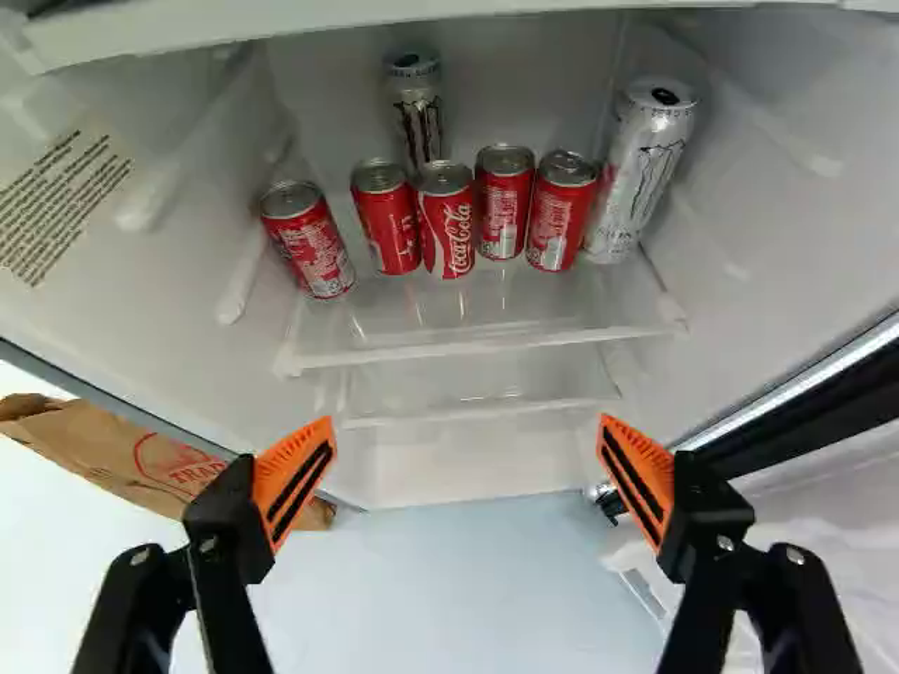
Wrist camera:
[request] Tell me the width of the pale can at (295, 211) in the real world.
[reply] 2.1 in
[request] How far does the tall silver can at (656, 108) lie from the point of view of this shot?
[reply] 9.8 in
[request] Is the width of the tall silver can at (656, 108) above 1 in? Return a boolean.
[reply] True
